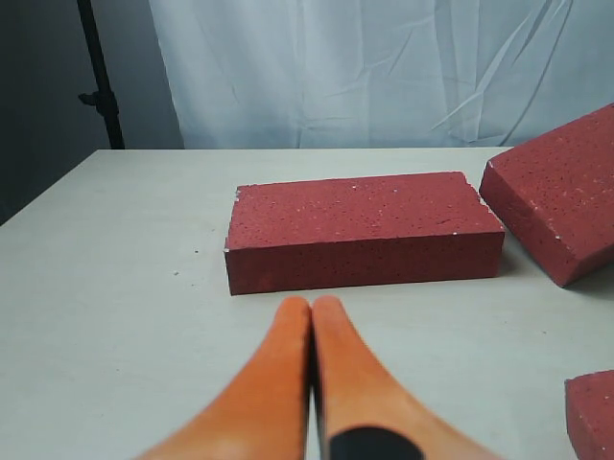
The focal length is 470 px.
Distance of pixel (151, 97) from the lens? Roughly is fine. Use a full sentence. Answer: The z-distance from the camera to pixel (151, 97) is 30 inches.
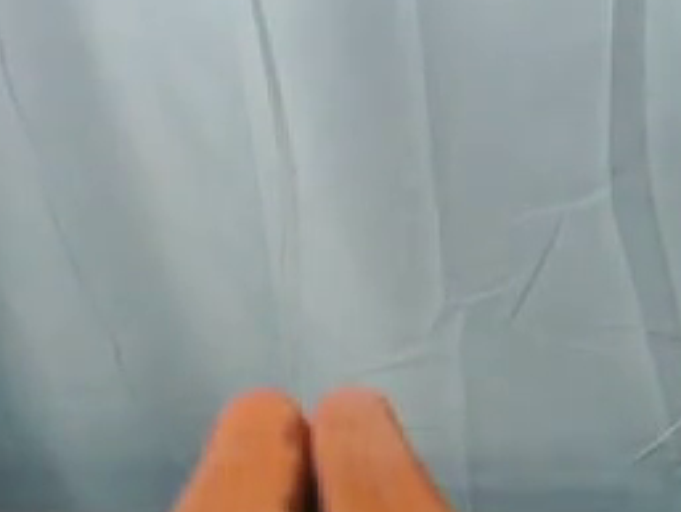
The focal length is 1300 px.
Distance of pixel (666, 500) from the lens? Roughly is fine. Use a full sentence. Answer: The z-distance from the camera to pixel (666, 500) is 30 inches.
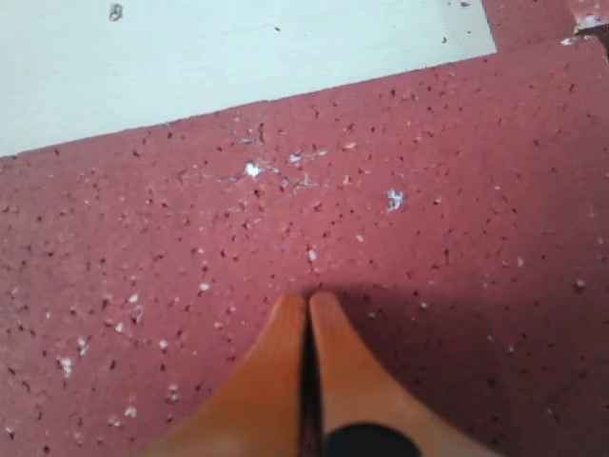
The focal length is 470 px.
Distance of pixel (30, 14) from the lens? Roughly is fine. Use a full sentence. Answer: The z-distance from the camera to pixel (30, 14) is 8 inches.
